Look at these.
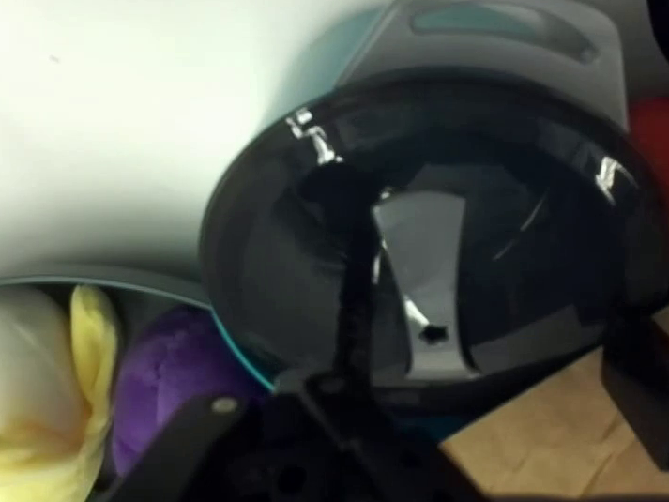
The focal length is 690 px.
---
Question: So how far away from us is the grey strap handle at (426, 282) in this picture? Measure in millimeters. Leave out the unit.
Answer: 135

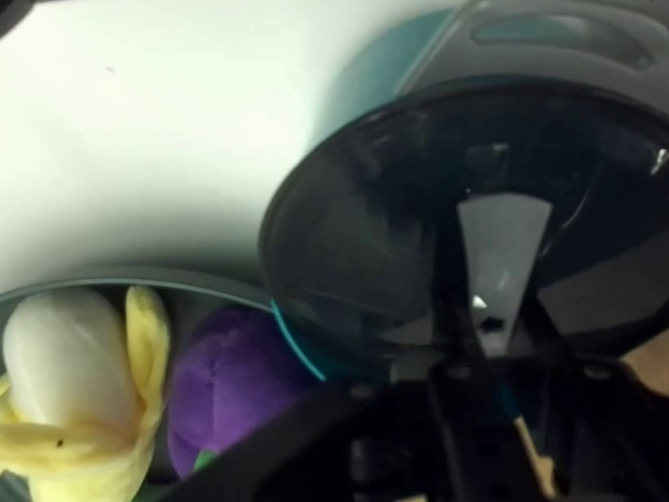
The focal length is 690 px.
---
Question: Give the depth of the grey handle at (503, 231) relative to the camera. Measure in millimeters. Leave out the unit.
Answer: 142

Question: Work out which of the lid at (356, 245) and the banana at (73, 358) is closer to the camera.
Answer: lid

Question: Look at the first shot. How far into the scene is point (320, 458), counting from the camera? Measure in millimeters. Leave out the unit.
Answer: 116

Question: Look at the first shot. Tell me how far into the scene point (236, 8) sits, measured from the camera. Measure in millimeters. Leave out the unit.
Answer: 214

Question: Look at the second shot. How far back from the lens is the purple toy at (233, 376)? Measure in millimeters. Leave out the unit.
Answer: 228

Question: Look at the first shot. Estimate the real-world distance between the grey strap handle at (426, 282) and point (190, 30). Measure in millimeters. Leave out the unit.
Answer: 130

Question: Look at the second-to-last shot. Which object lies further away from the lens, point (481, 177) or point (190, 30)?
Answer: point (190, 30)

